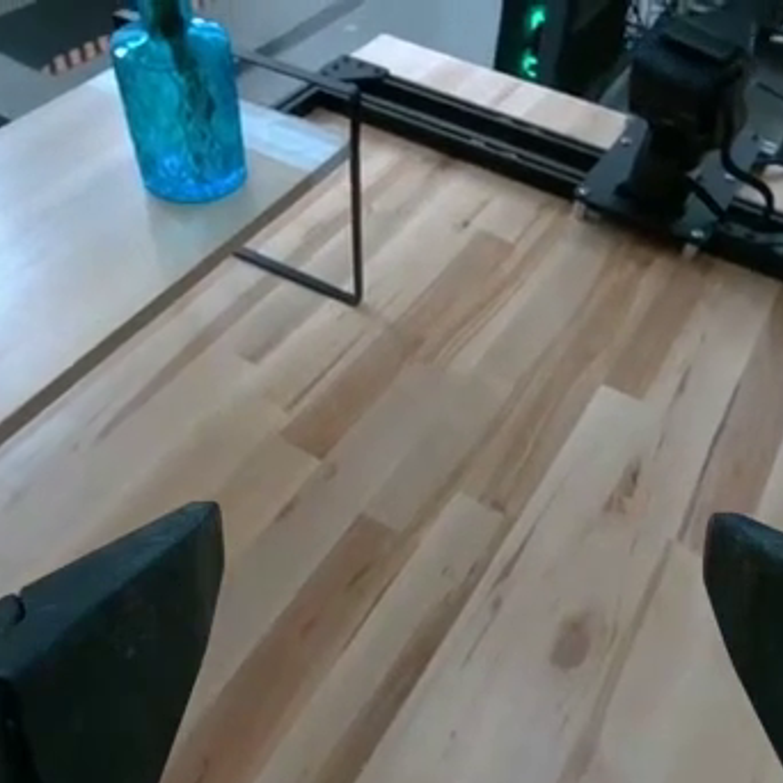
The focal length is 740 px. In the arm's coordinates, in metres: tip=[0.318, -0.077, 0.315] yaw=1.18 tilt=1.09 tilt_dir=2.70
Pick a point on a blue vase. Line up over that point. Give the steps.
Blue vase: at (170, 46)
Going straight down, the gripper lands: below the picture
Offset right in the picture ≈ -0.129 m
Offset up in the picture ≈ 0.340 m
Picture right, in the arm's axes = (cos(yaw), sin(yaw)) = (cos(1.18), sin(1.18)) = (0.381, 0.925)
Picture up, in the arm's axes = (-sin(yaw), cos(yaw)) = (-0.925, 0.381)
Move = offset right × picture right + offset up × picture up = -0.129 × (0.381, 0.925) + 0.340 × (-0.925, 0.381) = (-0.364, 0.010) m
Goal = tip + move = (0.318, -0.077) + (-0.364, 0.010) = (-0.046, -0.067) m
Length of the move = √((-0.364)² + 0.010²) = 0.364 m
Lined up to begin with (within 0.02 m)? 0.364 ≥ 0.02, so no
